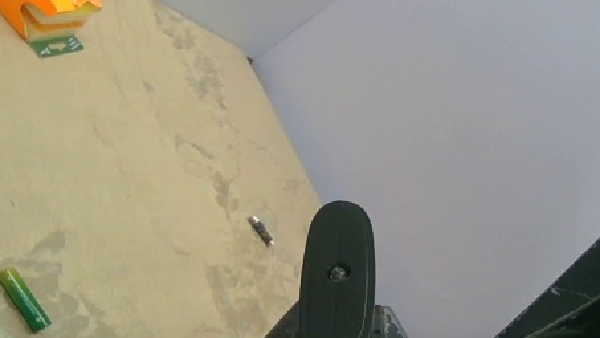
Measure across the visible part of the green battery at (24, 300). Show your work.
Real size ≈ 4.2 cm
Edges: (4, 270), (43, 328)
Size in pixels = √((43 - 4)² + (328 - 270)²) = 70 px
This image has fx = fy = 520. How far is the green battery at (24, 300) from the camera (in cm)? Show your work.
Distance from the camera = focal length · real size / size in pixels = 520 · 4.2 / 70 = 31.2 cm
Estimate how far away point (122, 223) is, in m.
0.438
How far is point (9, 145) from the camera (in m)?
0.376
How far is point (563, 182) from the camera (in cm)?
79.8
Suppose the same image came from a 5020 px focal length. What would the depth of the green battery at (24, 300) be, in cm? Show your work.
Distance from the camera = focal length · real size / size in pixels = 5020 · 4.2 / 70 = 301.2 cm
